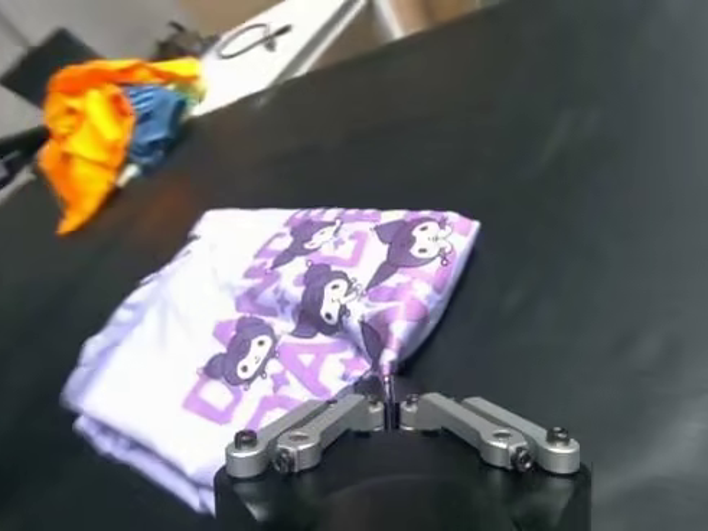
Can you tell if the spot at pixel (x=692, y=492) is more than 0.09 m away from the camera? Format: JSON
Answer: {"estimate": true}
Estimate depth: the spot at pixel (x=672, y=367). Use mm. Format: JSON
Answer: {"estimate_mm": 169}
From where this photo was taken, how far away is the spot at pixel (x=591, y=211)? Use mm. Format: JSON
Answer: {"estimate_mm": 241}
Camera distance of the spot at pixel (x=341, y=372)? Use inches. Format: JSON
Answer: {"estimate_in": 9.6}
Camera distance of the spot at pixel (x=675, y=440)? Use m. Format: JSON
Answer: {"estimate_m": 0.152}
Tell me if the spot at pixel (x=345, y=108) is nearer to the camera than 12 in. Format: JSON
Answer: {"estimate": false}
